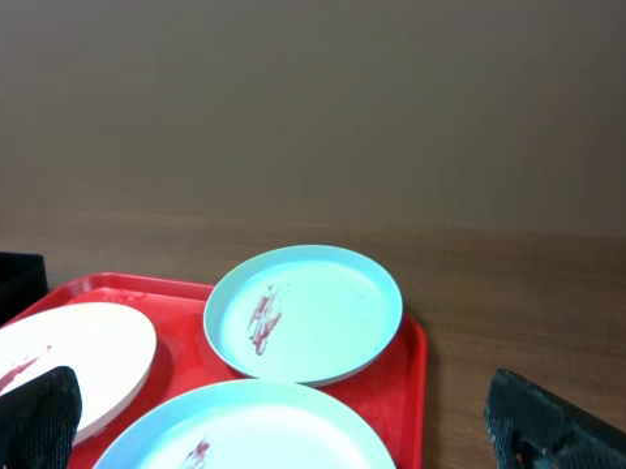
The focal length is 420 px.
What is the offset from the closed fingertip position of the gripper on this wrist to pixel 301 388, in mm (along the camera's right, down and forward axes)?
(-2, 79, 215)

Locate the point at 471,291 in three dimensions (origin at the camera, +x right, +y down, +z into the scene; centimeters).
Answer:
(16.7, 6.0, 46.1)

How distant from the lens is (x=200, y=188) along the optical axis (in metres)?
0.670

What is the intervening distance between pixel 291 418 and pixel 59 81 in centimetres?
64.2

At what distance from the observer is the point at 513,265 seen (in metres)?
0.505

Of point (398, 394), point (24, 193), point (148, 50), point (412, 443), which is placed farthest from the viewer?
point (24, 193)

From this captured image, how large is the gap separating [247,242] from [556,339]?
14.90 inches

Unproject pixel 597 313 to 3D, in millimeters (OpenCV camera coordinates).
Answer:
(269, 75, 418)

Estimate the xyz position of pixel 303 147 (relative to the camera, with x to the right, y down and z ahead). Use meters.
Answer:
(-0.015, -0.124, 0.604)

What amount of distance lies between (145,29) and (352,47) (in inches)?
11.63

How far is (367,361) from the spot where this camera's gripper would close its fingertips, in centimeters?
24.8

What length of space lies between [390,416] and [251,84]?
45.8cm

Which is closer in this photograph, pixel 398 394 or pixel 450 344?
pixel 398 394

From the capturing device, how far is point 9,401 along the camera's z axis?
70 mm

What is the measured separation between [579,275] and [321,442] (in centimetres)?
35.7

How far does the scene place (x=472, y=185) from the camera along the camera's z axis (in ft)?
1.891

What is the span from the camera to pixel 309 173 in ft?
2.032

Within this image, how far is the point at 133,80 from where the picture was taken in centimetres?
61.6

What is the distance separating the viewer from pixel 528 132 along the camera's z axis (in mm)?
535

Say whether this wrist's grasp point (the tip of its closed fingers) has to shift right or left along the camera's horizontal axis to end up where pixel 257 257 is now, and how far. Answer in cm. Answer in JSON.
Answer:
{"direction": "left", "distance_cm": 5.4}

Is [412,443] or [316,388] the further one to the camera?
[316,388]

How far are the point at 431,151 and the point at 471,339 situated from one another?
0.892 ft

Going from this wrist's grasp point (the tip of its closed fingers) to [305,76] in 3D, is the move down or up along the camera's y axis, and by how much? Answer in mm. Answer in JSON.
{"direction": "up", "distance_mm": 245}

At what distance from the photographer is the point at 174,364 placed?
37.1 centimetres

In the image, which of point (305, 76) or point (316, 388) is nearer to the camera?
point (316, 388)

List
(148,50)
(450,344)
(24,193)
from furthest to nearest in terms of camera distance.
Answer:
(24,193)
(148,50)
(450,344)

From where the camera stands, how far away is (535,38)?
19.41 inches
